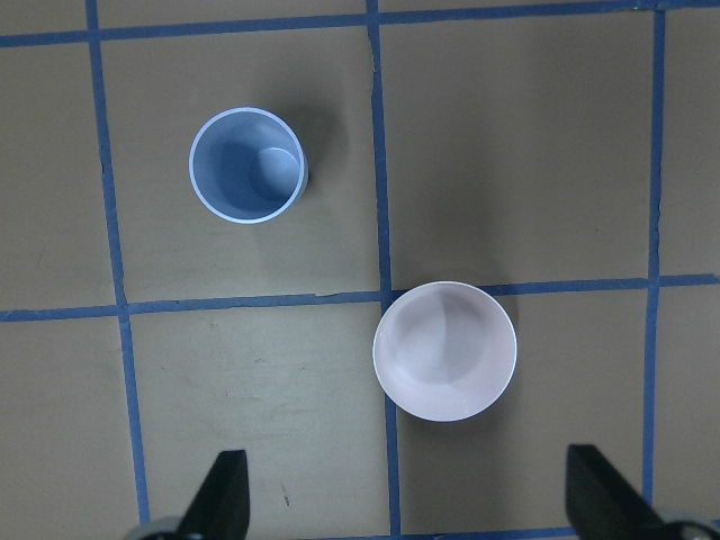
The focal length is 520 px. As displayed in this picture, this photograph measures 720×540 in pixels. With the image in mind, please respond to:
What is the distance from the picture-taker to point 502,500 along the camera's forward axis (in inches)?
19.57

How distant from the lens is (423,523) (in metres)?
0.501

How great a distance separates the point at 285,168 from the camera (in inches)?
18.01

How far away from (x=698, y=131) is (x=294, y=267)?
374 mm

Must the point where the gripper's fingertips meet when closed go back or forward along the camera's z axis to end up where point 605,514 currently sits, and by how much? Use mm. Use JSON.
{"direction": "back", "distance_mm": 40}

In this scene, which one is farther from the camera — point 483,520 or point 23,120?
point 483,520

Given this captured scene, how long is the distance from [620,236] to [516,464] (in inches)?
9.07

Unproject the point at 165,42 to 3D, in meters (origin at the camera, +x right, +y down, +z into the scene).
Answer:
(-0.169, -0.198, 0.448)

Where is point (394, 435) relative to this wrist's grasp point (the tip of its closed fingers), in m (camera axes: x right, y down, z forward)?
(0.017, 0.096, 0.330)

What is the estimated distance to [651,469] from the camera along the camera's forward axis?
0.492 metres

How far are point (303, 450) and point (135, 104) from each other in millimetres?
348

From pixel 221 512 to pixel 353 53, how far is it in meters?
0.409

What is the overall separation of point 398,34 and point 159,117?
220mm

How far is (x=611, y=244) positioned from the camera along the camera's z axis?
0.466 m

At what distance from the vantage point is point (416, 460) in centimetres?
49.3

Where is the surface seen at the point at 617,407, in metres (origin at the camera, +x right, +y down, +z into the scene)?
(0.236, 0.126, 0.485)

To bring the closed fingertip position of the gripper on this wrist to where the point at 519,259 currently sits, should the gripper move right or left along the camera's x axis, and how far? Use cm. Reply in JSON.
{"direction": "right", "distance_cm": 12.8}

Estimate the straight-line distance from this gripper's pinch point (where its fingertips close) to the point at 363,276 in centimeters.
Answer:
31.6

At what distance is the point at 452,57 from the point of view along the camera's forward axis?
44.7cm

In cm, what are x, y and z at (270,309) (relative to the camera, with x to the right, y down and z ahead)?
(-8.4, 3.5, 47.7)

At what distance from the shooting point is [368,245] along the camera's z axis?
1.537ft

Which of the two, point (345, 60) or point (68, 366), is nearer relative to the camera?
point (345, 60)

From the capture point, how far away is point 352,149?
1.503 ft

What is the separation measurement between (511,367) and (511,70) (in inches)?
9.97

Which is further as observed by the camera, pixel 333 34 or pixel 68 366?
pixel 68 366
